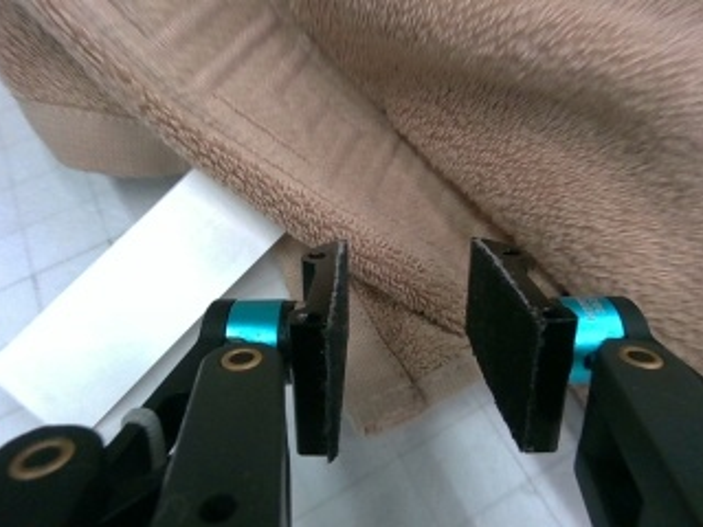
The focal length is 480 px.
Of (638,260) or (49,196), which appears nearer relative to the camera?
(638,260)

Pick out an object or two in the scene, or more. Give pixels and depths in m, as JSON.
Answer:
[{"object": "white label", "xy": [130, 297], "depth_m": 0.135}]

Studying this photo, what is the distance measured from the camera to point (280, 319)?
0.253ft

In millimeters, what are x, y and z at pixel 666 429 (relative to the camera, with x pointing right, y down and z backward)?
(35, 19, -53)

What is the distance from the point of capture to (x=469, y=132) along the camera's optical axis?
14.9cm

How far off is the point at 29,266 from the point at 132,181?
0.132ft

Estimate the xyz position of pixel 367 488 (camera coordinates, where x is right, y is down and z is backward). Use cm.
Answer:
(0.4, 5.2, -11.0)

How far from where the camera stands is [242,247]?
0.13 metres

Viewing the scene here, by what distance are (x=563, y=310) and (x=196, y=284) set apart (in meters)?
0.09

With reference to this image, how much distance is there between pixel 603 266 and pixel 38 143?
0.19 metres

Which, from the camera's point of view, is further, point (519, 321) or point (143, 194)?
point (143, 194)

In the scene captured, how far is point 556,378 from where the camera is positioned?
0.07 metres

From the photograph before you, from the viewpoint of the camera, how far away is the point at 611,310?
0.08m

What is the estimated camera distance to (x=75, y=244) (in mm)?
148

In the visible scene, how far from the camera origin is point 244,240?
0.13m

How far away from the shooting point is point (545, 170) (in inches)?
5.60

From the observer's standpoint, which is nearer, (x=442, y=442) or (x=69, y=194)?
(x=442, y=442)

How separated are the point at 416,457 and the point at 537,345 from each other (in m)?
0.06
